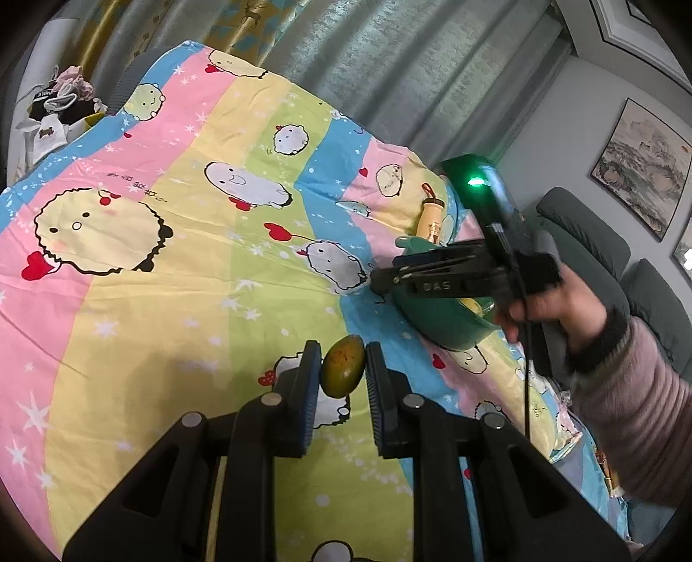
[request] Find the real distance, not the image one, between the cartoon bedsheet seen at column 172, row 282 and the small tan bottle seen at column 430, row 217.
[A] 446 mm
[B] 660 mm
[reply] B
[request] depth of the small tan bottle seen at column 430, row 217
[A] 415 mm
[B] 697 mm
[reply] B
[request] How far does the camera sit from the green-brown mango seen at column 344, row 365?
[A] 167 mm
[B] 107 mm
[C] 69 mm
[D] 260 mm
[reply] B
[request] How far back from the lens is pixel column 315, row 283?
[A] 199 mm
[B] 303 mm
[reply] B
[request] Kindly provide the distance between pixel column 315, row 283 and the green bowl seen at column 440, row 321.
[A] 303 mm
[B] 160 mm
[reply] B
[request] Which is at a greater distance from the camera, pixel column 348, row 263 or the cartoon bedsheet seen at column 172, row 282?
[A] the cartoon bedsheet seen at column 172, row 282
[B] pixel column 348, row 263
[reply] B
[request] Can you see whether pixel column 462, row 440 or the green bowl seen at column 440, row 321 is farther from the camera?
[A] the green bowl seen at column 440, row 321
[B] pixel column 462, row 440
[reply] A
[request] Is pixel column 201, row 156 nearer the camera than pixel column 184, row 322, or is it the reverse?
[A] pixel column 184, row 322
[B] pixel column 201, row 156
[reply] A
